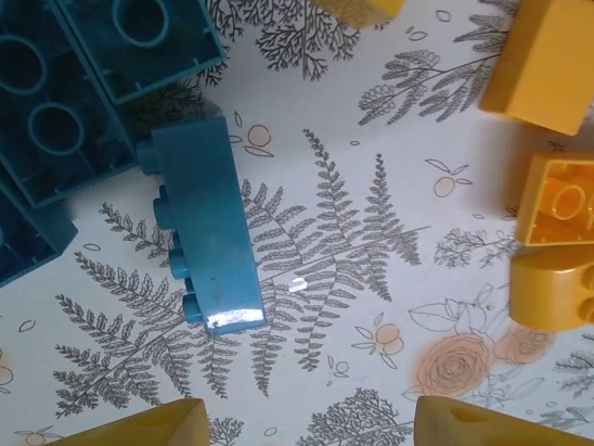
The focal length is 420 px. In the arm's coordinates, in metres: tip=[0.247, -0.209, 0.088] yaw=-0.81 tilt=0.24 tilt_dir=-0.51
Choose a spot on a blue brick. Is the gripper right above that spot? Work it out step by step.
Blue brick: at (197, 205)
Where the gripper would land: (264, 280)
Offset right in the picture: about -0.021 m
Offset up in the picture: about 0.039 m
Picture right, in the arm's axes = (cos(yaw), sin(yaw)) = (cos(-0.81), sin(-0.81)) = (0.689, -0.724)
Picture up, in the arm's axes = (-sin(yaw), cos(yaw)) = (0.724, 0.689)
Move = offset right * picture right + offset up * picture up = -0.021 * (0.689, -0.724) + 0.039 * (0.724, 0.689) = (0.014, 0.042) m
Target = tip + move = (0.247, -0.209) + (0.014, 0.042) = (0.261, -0.167) m
Distance to move = sqrt(0.014^2 + 0.042^2) = 0.044 m
Lined up (within 0.02 m)? 0.044 >= 0.02, so no
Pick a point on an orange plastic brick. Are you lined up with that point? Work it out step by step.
Orange plastic brick: at (562, 43)
Where the gripper would land: (264, 280)
Offset right in the picture: about 0.098 m
Offset up in the picture: about 0.080 m
Picture right, in the arm's axes = (cos(yaw), sin(yaw)) = (cos(-0.81), sin(-0.81)) = (0.689, -0.724)
Picture up, in the arm's axes = (-sin(yaw), cos(yaw)) = (0.724, 0.689)
Move = offset right * picture right + offset up * picture up = 0.098 * (0.689, -0.724) + 0.080 * (0.724, 0.689) = (0.125, -0.016) m
Target = tip + move = (0.247, -0.209) + (0.125, -0.016) = (0.372, -0.225) m
Distance to move = sqrt(0.125^2 + (-0.016)^2) = 0.126 m
Lined up (within 0.02 m)? 0.126 >= 0.02, so no
